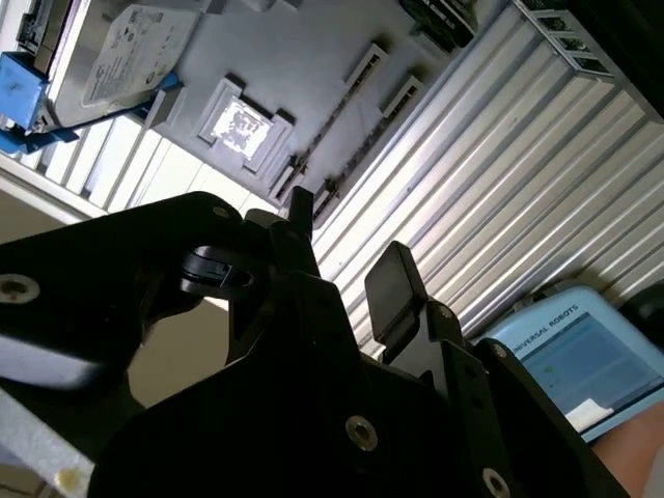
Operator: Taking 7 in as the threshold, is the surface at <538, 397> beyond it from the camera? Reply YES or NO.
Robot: NO
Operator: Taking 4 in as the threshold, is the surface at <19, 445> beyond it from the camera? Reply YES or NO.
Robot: NO
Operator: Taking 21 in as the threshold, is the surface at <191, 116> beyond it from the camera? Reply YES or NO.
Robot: NO
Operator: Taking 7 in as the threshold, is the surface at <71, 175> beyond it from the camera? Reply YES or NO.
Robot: YES
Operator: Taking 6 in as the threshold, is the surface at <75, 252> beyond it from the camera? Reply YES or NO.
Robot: NO
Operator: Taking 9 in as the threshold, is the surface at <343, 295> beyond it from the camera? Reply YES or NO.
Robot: YES
